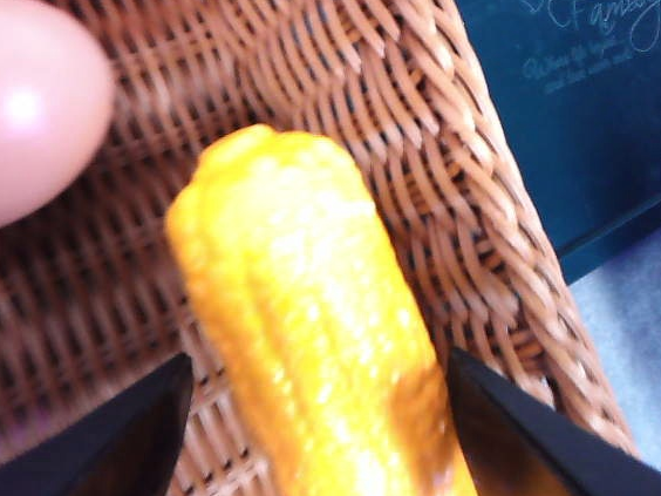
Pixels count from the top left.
Find which of the corn at <313, 344> and the surface at <547, 54> lies farther from the camera.
Answer:
the surface at <547, 54>
